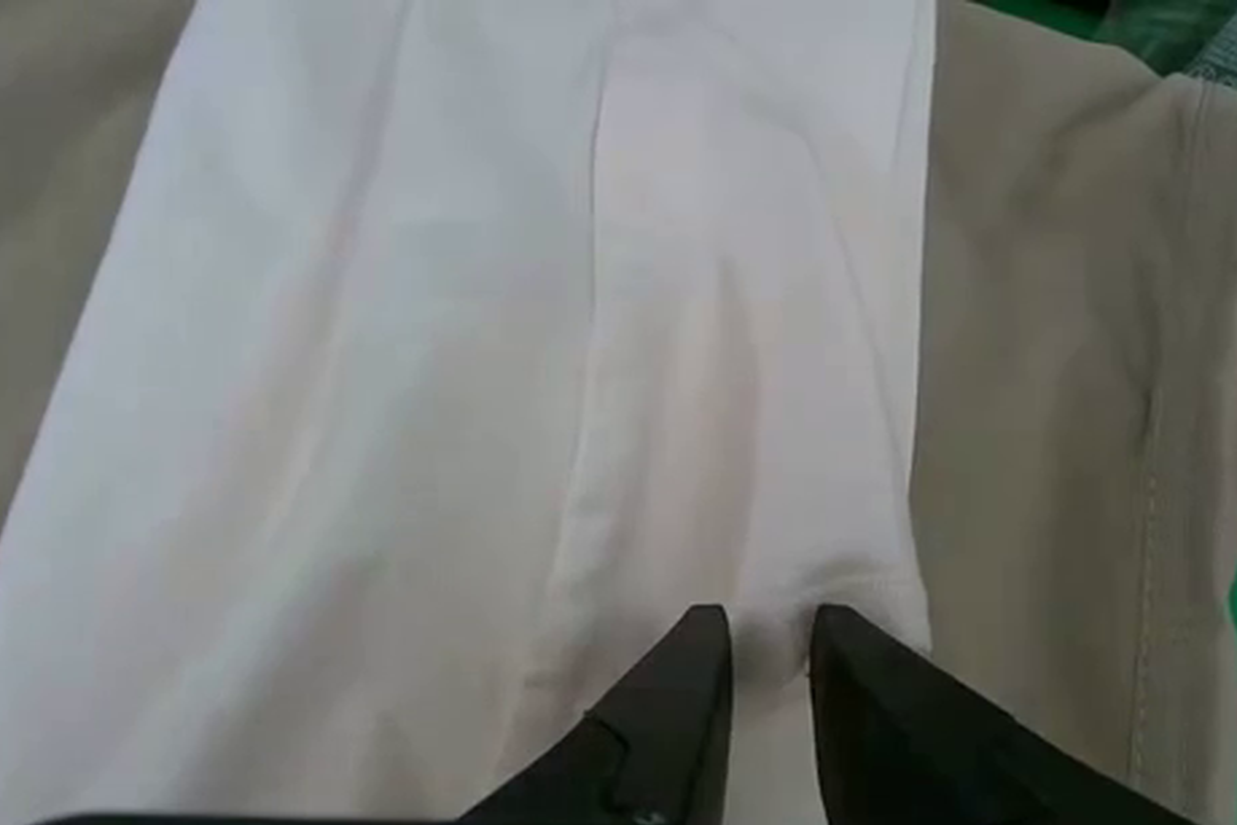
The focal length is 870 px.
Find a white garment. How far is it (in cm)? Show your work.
Position in the image: (482, 404)
Endpoints: (22, 483), (904, 483)
Span in the image = 904 − 22 = 882 px
Actual span ≈ 12.0 cm
Distance from the camera = focal length × actual span ÷ span in the image = 870 × 12.0 ÷ 882 = 11.8 cm
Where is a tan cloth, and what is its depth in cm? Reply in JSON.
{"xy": [1117, 296], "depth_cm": 14.8}
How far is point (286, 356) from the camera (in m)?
0.127
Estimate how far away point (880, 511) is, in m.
0.119
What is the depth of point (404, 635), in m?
0.116
